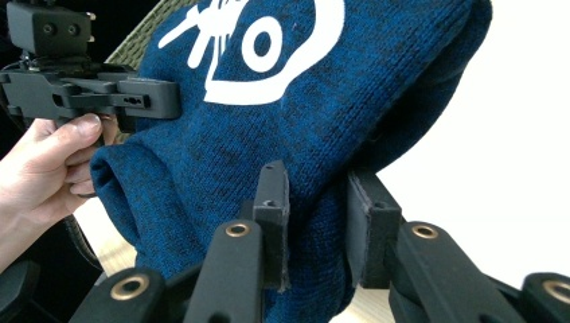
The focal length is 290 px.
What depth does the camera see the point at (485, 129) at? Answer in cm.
21.4
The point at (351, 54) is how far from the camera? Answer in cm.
8.6
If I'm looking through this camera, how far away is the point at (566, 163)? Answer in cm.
17.7
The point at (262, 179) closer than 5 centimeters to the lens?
no
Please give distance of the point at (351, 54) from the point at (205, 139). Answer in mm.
88
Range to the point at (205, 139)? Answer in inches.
5.8
